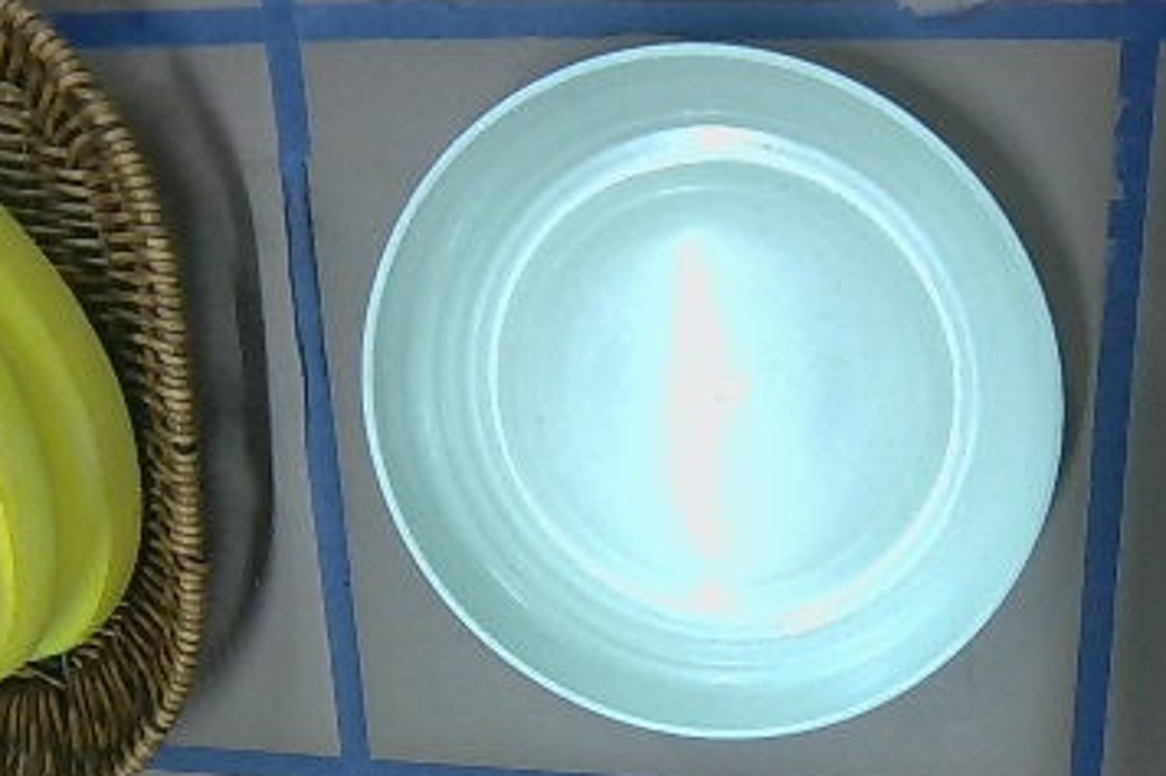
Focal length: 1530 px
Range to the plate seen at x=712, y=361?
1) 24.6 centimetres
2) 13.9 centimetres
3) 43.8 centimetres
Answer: 3)
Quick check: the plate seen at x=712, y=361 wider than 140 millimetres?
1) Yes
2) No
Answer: 1)
